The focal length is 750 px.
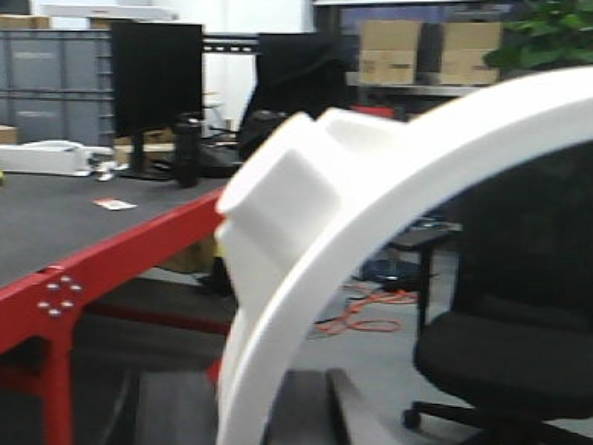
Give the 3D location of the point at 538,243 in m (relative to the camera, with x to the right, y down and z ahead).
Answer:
(0.700, 0.062, 2.270)

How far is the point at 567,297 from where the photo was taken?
2.280 metres

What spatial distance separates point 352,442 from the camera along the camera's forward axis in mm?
94

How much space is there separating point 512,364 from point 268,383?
1963mm

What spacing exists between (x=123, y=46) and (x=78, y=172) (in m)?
0.431

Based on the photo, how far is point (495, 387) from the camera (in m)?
1.869

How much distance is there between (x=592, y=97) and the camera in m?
0.086

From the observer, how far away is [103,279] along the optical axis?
51.91 inches

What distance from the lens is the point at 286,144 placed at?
10.2 centimetres

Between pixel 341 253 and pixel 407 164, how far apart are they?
13mm

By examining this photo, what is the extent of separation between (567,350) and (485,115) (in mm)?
2086

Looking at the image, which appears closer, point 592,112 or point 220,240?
point 592,112

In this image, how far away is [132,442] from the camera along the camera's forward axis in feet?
0.315

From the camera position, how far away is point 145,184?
2.061 meters

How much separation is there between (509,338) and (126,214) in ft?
3.595

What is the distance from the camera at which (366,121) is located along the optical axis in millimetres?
107

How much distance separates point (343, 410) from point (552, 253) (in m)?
2.279

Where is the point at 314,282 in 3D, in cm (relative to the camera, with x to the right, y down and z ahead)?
(0.2, 0.7, 9.2)

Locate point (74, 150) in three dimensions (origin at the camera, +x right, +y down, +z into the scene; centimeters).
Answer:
(-66.0, -21.4, 220.3)
